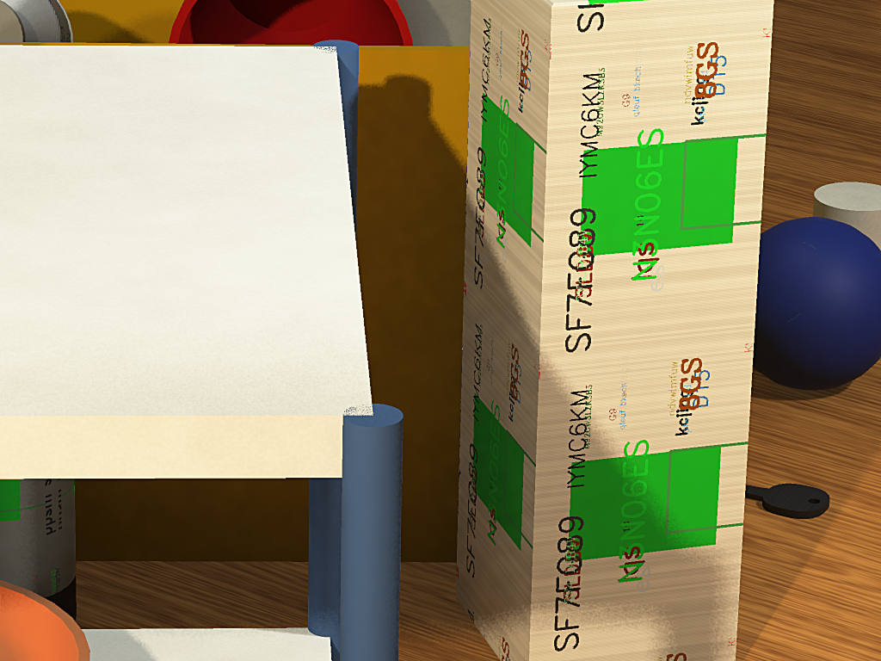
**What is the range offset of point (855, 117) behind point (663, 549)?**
1.7 feet more distance.

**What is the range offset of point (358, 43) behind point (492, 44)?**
0.6 feet more distance.

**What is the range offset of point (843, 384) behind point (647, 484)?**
0.8 feet more distance.

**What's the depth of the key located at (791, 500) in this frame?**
Estimated at 3.9 feet.

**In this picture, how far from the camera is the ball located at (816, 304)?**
Estimated at 4.1 feet.

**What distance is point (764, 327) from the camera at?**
Roughly 4.1 feet.

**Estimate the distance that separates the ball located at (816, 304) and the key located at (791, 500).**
Looks like 0.3 feet.

